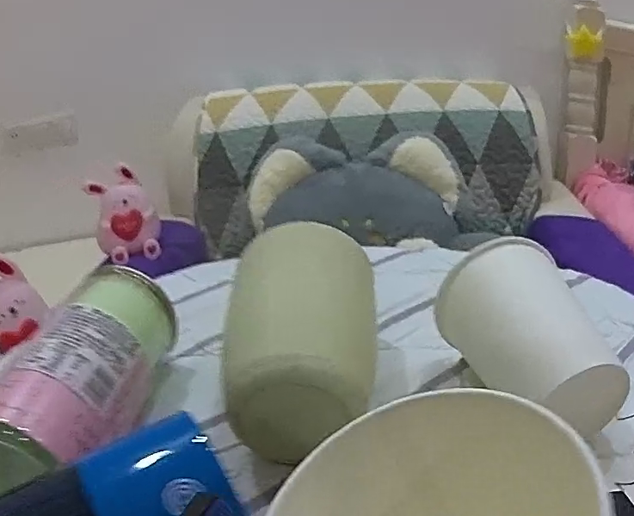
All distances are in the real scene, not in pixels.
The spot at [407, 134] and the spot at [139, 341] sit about 30.2 in from each other.
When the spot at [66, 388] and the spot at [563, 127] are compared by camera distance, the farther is the spot at [563, 127].
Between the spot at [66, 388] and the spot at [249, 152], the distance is 33.0 in.
